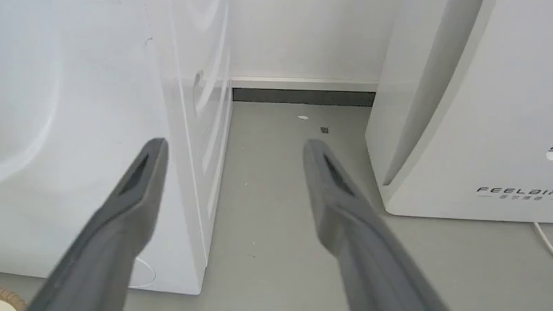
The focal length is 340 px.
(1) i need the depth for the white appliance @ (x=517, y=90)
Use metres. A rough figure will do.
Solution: About 0.43 m
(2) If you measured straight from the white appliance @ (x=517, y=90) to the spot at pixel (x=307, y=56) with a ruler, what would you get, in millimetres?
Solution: About 446 mm
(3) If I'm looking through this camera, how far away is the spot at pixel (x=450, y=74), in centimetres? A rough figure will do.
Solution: About 47 cm
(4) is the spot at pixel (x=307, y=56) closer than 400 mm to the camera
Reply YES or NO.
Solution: NO
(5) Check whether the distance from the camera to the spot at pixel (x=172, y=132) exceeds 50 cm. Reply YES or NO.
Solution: NO
